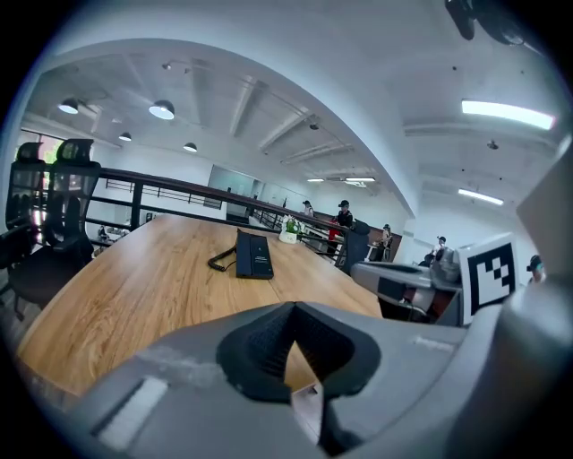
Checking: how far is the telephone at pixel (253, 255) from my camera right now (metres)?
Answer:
0.455 metres
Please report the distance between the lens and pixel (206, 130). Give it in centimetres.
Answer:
434.6 centimetres
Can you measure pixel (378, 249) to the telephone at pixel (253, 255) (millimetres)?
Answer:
5107 millimetres
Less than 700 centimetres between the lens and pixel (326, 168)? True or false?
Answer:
True
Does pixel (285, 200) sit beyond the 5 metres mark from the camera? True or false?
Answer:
True
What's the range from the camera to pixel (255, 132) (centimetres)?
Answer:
445.4 centimetres
